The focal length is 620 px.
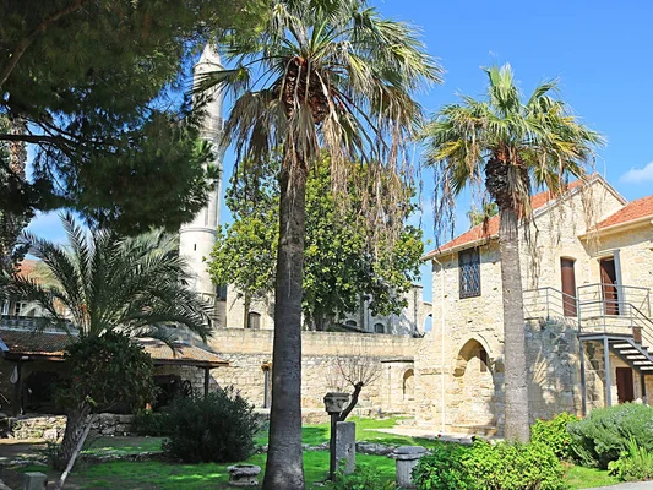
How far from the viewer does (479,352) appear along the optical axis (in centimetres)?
2183

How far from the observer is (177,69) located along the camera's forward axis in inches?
344

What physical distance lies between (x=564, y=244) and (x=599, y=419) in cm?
915

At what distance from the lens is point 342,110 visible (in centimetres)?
925

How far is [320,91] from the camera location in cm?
912

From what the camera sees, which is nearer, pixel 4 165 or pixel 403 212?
pixel 403 212

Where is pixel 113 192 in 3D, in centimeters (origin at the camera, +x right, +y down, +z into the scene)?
(-298, -73, 874)

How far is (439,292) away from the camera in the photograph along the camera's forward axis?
22754 millimetres

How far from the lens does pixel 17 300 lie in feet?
45.9

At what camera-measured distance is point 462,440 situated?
18.4m

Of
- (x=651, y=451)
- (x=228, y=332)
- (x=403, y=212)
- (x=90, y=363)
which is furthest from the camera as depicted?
(x=228, y=332)

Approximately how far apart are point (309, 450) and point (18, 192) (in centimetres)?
941

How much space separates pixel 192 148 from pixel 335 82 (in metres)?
2.32

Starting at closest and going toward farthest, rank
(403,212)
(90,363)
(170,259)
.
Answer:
1. (403,212)
2. (90,363)
3. (170,259)

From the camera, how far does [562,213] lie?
12.2 metres

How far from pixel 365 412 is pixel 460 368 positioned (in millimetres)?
7354

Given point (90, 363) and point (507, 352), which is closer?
point (90, 363)

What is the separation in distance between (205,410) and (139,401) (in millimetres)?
3450

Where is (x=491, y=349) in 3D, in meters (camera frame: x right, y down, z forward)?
(5.37, 3.40, 20.13)

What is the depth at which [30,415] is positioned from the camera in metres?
19.5

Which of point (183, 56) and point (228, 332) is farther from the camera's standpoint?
point (228, 332)

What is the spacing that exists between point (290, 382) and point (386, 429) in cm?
1479

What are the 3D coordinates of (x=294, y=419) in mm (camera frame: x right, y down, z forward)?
(-425, 2333, 8328)
